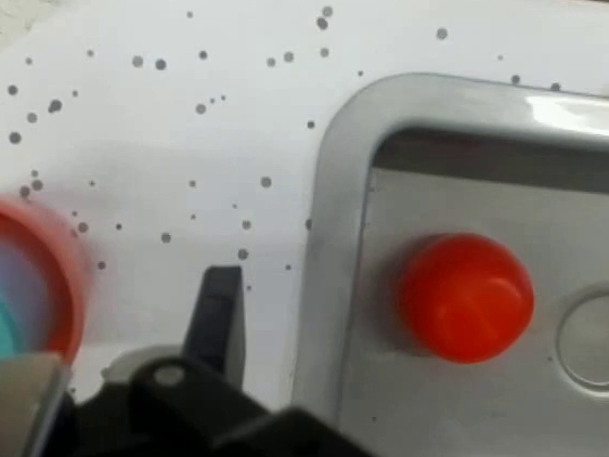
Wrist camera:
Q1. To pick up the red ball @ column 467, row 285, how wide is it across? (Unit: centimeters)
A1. 4.5 cm

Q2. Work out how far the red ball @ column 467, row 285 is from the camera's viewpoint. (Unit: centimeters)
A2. 27.5 cm

